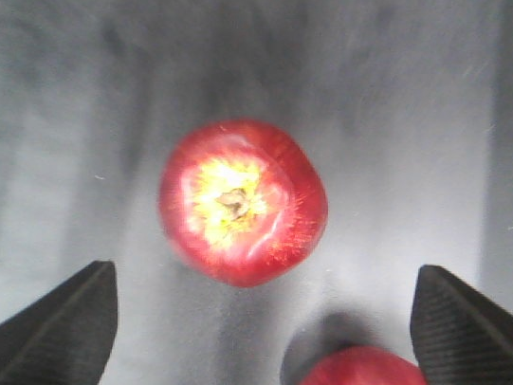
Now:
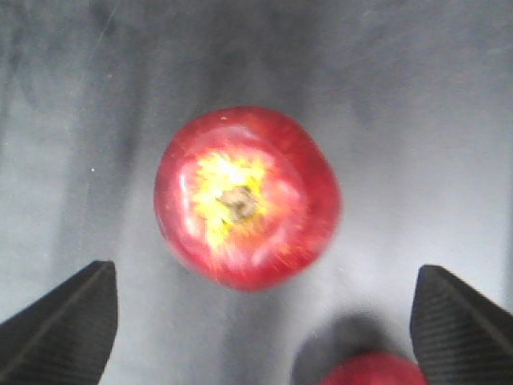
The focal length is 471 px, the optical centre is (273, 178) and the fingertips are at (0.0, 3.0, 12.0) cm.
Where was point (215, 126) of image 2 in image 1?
[215, 135]
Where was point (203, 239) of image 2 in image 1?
[202, 236]
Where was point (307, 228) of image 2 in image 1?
[297, 227]
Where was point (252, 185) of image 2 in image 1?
[247, 188]
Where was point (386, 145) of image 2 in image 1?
[369, 155]
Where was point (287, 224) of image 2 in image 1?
[279, 223]
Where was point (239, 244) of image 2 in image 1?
[235, 240]
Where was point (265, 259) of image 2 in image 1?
[258, 254]
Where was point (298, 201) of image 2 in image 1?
[288, 202]
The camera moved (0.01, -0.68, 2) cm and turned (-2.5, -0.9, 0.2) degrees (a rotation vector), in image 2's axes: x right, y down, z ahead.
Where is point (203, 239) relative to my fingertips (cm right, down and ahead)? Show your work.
Match in image 1: (202, 236)
Lens distortion: small
Without the rotation = (202, 236) rotated by (2.5, 0.9, -0.2) degrees = (210, 215)
Shift in y = 215 - 239 = -24 px
Pixels from centre = 215 - 178 = 37 px
Depth = (focal length * move down - pixels from centre * move ahead) / shift = (471 * (-0.68) - 37 * 2) / (-24) = (-320.28 - 74) / (-24) = -394.28 / (-24) = 16.4 cm
Right of the camera = (x - centre x) * depth / focal length = (203 - 273) * 16.4 / 471 = -2.4 cm
Down from the camera = (y - centre y) * depth / focal length = (239 - 178) * 16.4 / 471 = 2.1 cm
From the fingertips = (right, down, depth) - fingertips = (-2.4, 2.1, 16.4) - (0.0, 3.0, 12.0) = (-2.4, -0.9, 4.4) cm
Between the fingers? no
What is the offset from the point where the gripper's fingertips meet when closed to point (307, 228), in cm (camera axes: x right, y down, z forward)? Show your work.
Match in image 1: (297, 227)
Lens distortion: small
Without the rotation = (297, 227) rotated by (2.5, 0.9, -0.2) degrees = (304, 206)
Shift in y = 206 - 228 = -22 px
Pixels from centre = 206 - 178 = 28 px
Depth = (focal length * move down - pixels from centre * move ahead) / shift = (471 * (-0.68) - 28 * 2) / (-22) = (-320.28 - 56) / (-22) = -376.28 / (-22) = 17.1 cm
Right of the camera = (x - centre x) * depth / focal length = (307 - 273) * 17.1 / 471 = 1.2 cm
Down from the camera = (y - centre y) * depth / focal length = (228 - 178) * 17.1 / 471 = 1.8 cm
From the fingertips = (right, down, depth) - fingertips = (1.2, 1.8, 17.1) - (0.0, 3.0, 12.0) = (1.2, -1.2, 5.1) cm
Between the fingers? no
